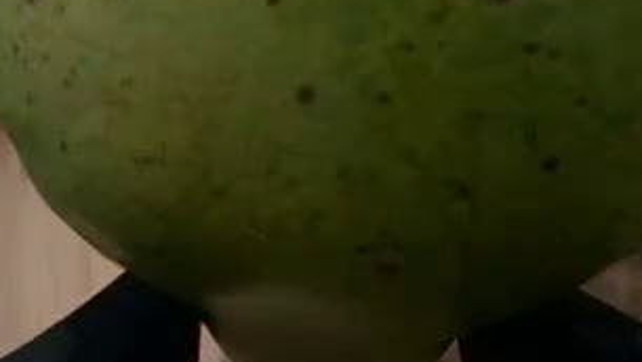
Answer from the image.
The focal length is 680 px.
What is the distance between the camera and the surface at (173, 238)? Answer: about 0.070 m
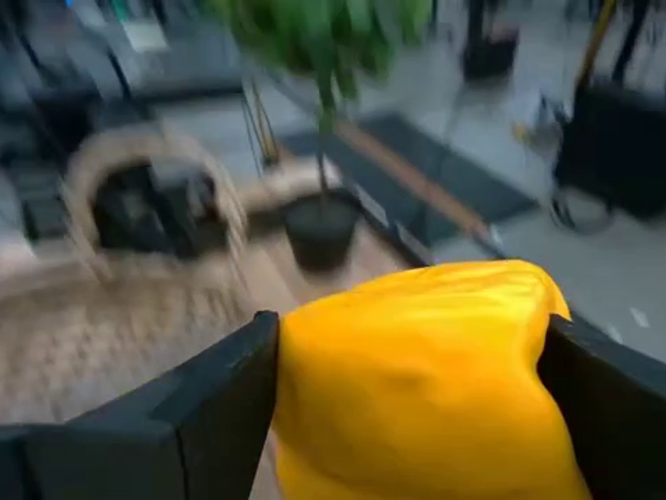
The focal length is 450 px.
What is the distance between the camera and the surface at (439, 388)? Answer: about 0.079 m
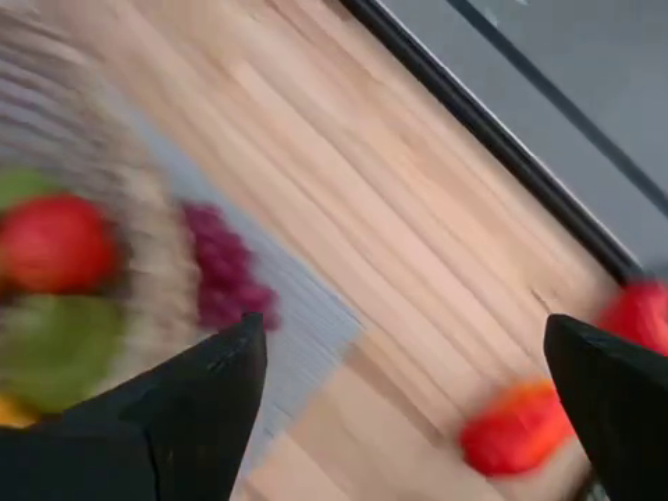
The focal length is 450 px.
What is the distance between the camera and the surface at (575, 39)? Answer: about 1.700 m
